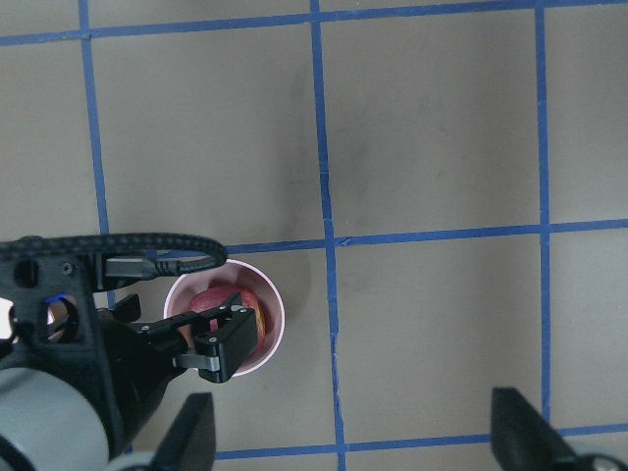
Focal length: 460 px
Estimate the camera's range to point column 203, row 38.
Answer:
It's about 47.6 cm away.
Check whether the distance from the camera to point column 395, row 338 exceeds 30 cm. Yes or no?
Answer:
Yes
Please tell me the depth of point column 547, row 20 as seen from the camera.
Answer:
It's 47.6 cm away.
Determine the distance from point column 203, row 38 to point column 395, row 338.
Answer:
My estimate is 38.3 cm.
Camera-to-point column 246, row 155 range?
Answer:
I'd estimate 48.9 cm.
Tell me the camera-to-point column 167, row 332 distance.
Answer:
I'd estimate 28.4 cm.
